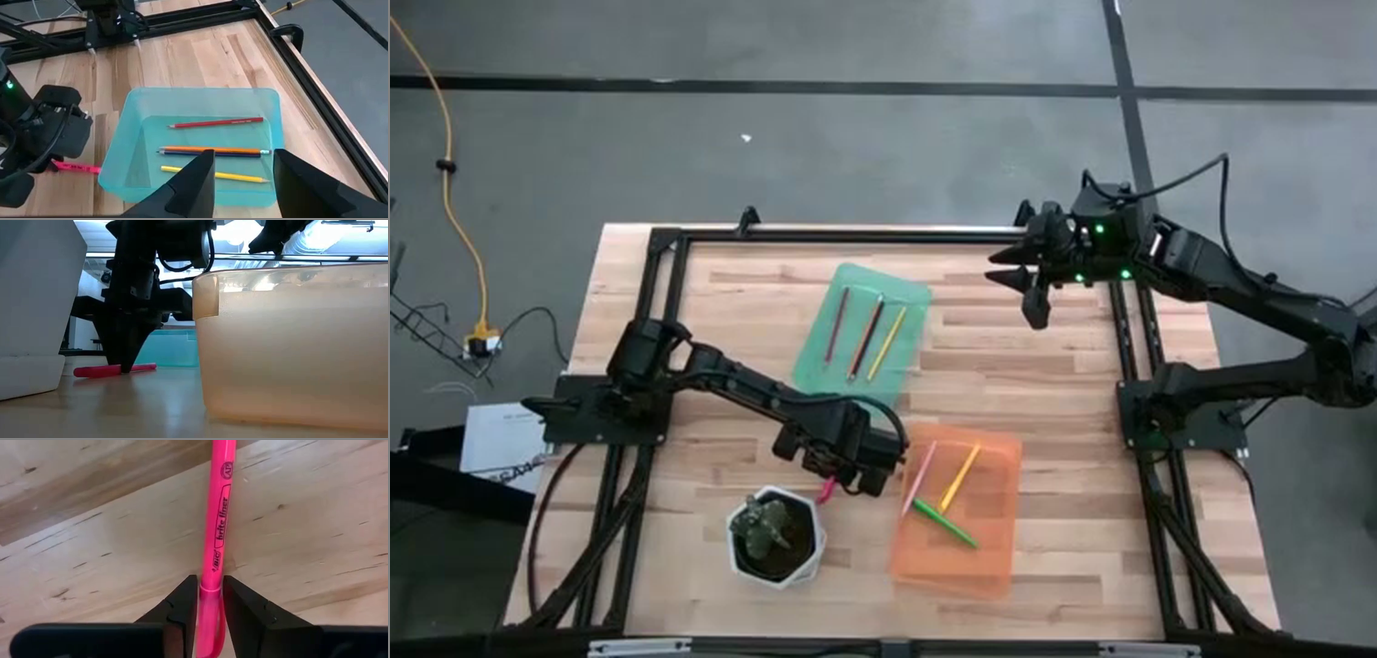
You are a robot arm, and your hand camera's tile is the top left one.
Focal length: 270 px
Q: how far ahead along the gripper direction is the green tray at x=135, y=138
Round it. Write numbers in words.
A: thirty-three centimetres
Q: Lateral shift needed to align the end effector with the green tray at x=135, y=138? Round it. Write numbers in words.
A: left sixteen centimetres
